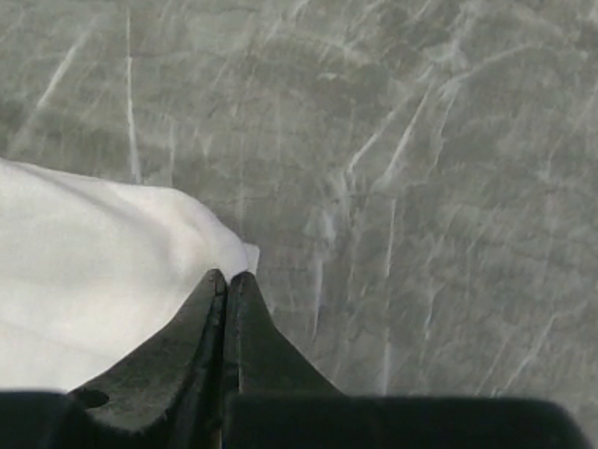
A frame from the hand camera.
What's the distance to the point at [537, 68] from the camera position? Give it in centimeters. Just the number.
24
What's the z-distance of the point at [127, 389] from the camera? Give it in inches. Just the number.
3
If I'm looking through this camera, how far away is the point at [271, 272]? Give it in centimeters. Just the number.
20
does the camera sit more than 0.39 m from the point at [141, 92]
No
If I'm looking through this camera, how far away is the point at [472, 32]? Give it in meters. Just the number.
0.22
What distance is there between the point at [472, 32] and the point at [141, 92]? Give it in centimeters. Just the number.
12
